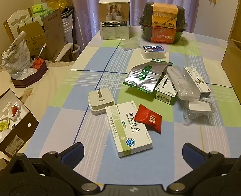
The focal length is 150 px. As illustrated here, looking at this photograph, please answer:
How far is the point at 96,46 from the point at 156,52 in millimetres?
257

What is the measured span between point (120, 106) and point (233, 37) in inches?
33.36

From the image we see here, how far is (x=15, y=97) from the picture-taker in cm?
69.4

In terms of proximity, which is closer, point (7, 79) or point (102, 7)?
point (102, 7)

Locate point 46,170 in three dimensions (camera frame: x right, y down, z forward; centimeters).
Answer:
(-4.9, 4.5, 8.1)

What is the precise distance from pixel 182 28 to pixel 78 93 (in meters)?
0.484

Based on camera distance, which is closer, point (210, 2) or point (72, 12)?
point (210, 2)

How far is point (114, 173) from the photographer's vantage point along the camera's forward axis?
0.264 metres

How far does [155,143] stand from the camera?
1.000 feet

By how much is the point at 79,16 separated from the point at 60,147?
1.640m

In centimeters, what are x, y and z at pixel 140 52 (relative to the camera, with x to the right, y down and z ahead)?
(7.8, -17.9, 57.2)

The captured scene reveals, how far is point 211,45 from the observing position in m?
0.634

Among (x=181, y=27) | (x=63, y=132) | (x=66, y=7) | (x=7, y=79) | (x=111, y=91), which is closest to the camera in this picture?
(x=63, y=132)

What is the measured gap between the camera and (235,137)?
29.1 centimetres

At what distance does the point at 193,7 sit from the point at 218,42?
895mm

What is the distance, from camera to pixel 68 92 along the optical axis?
0.431 m

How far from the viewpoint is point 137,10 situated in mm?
1432

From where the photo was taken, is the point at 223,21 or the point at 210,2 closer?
the point at 223,21

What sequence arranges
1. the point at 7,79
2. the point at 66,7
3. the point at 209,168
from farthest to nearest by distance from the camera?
the point at 66,7 > the point at 7,79 > the point at 209,168

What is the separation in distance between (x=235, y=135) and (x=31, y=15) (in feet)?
5.686

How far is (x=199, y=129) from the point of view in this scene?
320 mm

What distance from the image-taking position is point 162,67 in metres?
0.414

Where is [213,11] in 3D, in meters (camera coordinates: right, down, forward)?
(0.703, -0.695, 0.872)
